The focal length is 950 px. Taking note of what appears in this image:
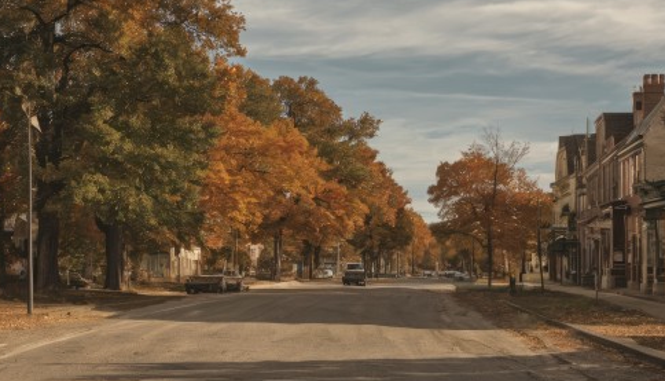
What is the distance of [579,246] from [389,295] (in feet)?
73.4

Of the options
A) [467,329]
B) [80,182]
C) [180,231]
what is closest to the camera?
[467,329]

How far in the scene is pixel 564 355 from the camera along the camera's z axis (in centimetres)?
1711

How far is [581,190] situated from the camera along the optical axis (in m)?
66.8

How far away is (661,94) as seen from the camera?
5030 cm

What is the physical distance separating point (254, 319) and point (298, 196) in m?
45.2

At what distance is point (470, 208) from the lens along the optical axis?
185ft

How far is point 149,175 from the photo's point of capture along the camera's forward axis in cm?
3414

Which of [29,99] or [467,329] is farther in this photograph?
[29,99]

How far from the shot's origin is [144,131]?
112ft

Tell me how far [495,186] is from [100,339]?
3593cm

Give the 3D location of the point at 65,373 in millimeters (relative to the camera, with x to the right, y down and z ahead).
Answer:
(-3889, 2659, 13786)

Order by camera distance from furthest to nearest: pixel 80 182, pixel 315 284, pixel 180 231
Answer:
pixel 315 284 > pixel 180 231 > pixel 80 182

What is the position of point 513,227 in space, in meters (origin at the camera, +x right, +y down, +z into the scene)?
(10.27, 2.11, 54.33)

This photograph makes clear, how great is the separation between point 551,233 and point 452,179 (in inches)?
800

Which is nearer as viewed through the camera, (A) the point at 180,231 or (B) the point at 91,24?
(B) the point at 91,24

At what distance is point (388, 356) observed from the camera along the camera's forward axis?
16.5m

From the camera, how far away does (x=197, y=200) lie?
3787 centimetres

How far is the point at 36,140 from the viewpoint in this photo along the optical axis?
116ft

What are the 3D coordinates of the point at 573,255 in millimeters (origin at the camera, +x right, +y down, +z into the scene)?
(17316, 4636, 68763)

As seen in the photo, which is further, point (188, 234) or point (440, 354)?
point (188, 234)

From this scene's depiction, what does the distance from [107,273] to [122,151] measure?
1455cm

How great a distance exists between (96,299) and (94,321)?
423 inches
